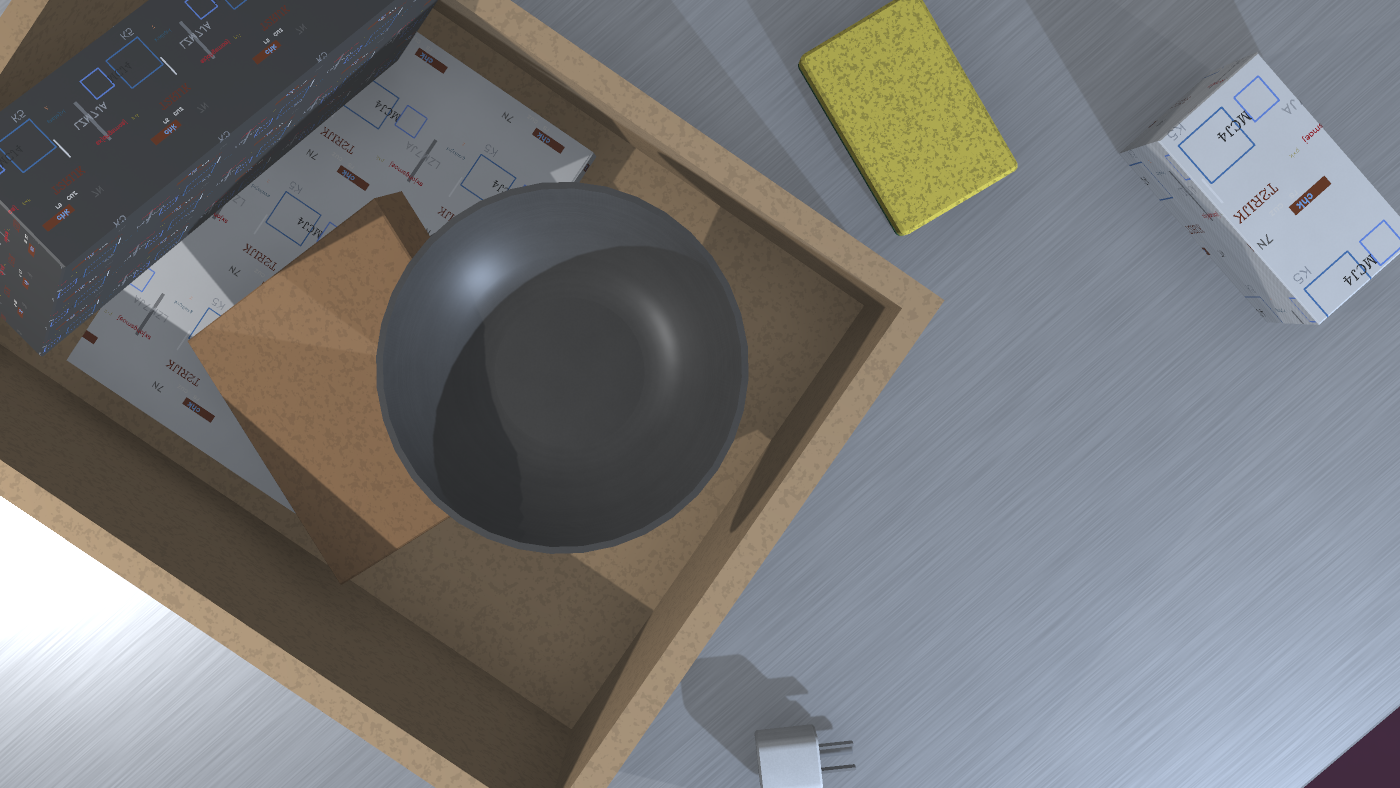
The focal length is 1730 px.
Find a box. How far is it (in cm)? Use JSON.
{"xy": [1267, 193], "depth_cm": 83.4}
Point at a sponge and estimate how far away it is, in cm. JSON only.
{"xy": [907, 114], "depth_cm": 88.2}
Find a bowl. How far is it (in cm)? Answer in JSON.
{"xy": [562, 367], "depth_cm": 80.1}
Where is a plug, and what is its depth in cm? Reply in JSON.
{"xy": [796, 757], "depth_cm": 89.7}
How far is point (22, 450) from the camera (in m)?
0.777
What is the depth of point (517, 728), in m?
0.864
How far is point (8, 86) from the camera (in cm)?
75.3
